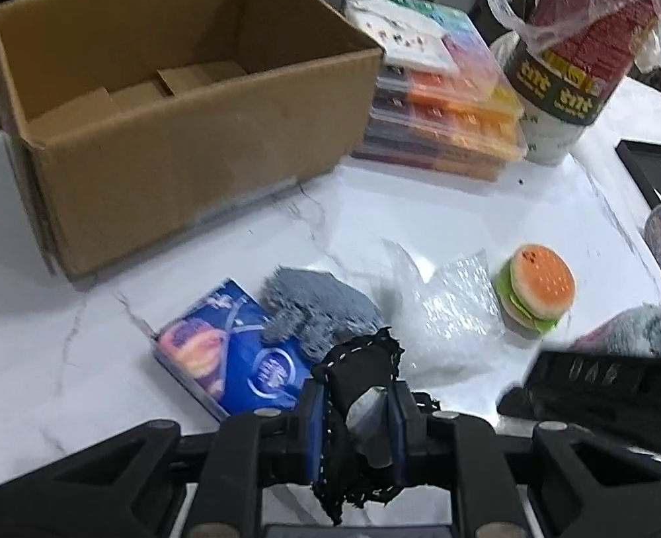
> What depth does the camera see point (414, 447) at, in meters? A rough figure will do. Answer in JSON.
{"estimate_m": 0.10}
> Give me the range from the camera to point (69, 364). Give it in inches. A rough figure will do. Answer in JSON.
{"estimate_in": 9}
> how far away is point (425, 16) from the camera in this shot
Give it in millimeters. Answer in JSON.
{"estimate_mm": 406}
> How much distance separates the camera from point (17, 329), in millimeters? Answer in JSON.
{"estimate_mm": 221}
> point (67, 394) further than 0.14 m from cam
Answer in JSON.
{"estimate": true}
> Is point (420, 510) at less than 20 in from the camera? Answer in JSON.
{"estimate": true}
